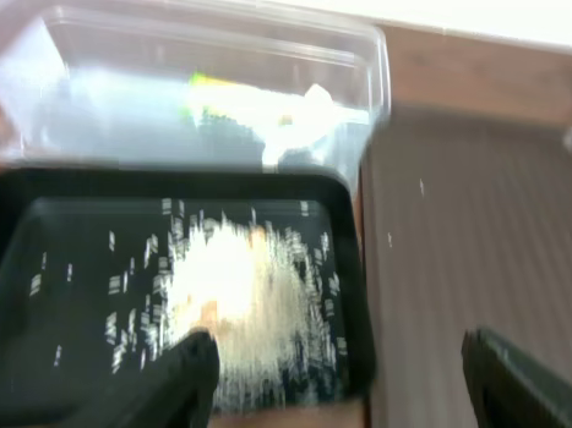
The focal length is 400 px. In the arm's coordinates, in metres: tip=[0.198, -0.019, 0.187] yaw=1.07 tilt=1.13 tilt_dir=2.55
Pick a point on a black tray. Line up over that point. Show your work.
Black tray: pixel (16, 257)
Going straight down, the gripper lands: below the image
Gap right in the image: about -0.203 m
Gap up in the image: about 0.117 m
Image right, in the arm's axes = (cos(yaw), sin(yaw)) = (cos(1.07), sin(1.07)) = (0.480, 0.877)
Image up, in the arm's axes = (-sin(yaw), cos(yaw)) = (-0.877, 0.480)
Move = gap right * image right + gap up * image up = -0.203 * (0.480, 0.877) + 0.117 * (-0.877, 0.480) = (-0.200, -0.122) m
Target = tip + move = (0.198, -0.019) + (-0.200, -0.122) = (-0.002, -0.141) m
Distance to move = sqrt((-0.200)^2 + (-0.122)^2) = 0.234 m
Already lined up (within 0.02 m)? 0.234 >= 0.02, so no
